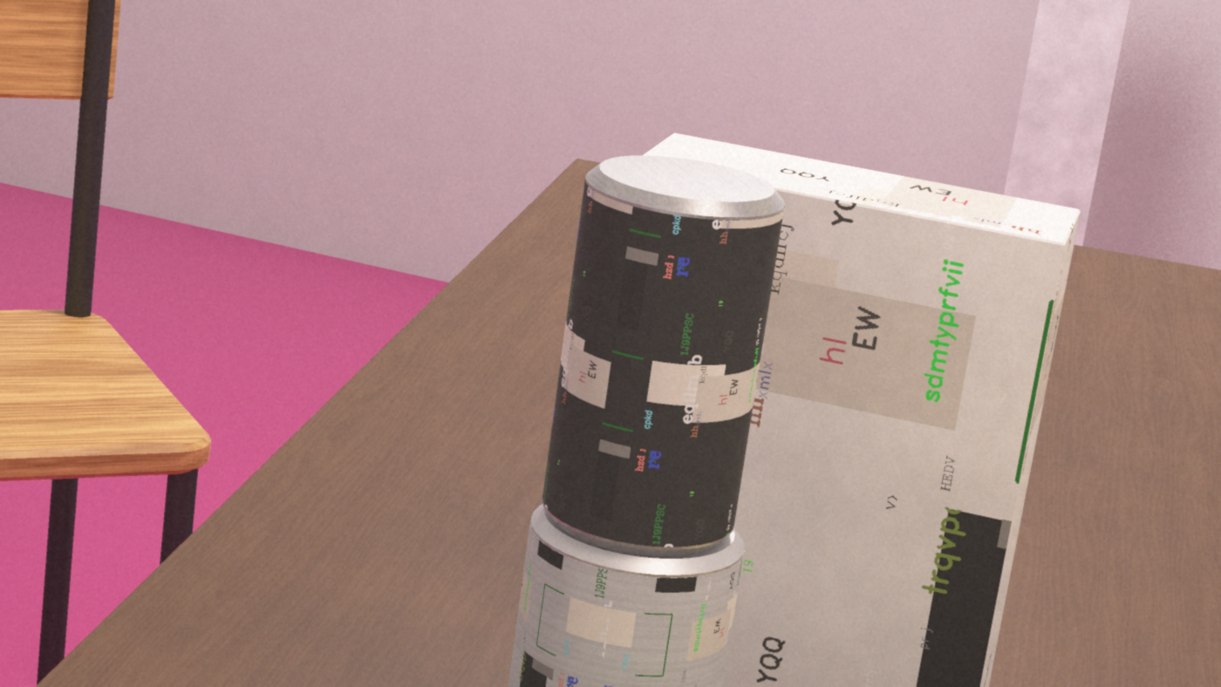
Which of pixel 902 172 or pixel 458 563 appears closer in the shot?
pixel 458 563

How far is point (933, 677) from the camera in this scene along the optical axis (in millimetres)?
980

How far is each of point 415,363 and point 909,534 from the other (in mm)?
459

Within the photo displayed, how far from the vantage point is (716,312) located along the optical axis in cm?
81.7

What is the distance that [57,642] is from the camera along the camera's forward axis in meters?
2.791

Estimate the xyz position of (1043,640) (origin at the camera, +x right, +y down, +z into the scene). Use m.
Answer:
(0.189, 0.130, 1.111)

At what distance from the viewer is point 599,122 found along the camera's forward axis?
4517 millimetres

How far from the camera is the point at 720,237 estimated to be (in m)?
0.809

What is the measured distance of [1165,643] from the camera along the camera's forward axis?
112.6 centimetres

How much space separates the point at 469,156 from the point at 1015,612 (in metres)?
3.530

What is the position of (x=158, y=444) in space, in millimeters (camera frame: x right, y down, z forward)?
(-417, 93, 2351)

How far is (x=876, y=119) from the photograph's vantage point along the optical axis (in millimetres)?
4357

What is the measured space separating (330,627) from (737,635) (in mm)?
164

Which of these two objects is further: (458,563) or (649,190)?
(458,563)

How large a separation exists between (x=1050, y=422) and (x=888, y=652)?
46.4cm

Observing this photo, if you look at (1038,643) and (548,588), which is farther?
(1038,643)

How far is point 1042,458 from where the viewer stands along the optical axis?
1356 millimetres

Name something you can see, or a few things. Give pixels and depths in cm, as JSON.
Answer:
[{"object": "can", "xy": [661, 353], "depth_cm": 81.8}]
